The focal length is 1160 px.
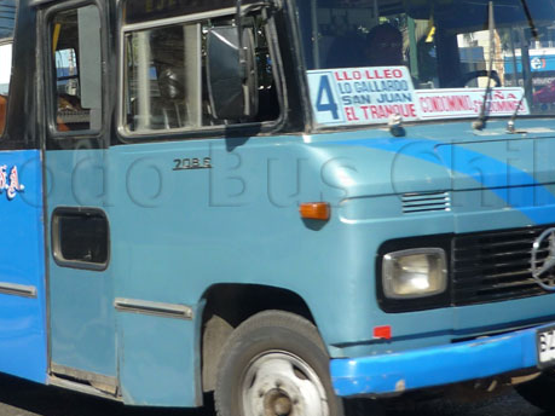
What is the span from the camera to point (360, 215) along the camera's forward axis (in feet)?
16.2

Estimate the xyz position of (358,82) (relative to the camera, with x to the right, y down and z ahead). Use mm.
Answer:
(375, -579, 5378)

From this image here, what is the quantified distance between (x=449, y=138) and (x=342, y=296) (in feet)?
3.15

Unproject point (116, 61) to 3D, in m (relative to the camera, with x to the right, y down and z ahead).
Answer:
(-0.85, -0.78, 6.10)

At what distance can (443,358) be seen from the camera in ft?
16.5

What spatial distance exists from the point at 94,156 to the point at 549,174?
94.4 inches

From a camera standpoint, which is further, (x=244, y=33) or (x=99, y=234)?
(x=99, y=234)

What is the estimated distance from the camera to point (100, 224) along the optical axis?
6270 mm

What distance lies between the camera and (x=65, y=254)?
21.5ft

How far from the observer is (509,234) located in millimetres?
5300

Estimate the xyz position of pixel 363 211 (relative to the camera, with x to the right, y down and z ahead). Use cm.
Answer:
(36, 1, 495)

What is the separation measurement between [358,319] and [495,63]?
1.66 meters

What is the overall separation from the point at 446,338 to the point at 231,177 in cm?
124

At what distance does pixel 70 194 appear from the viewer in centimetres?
647

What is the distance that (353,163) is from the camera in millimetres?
5014

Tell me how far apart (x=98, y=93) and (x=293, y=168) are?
1563 millimetres

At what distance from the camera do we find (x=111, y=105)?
6.14 meters

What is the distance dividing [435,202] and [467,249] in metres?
0.27

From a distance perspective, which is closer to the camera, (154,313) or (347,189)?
(347,189)

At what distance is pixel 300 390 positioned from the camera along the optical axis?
5298mm
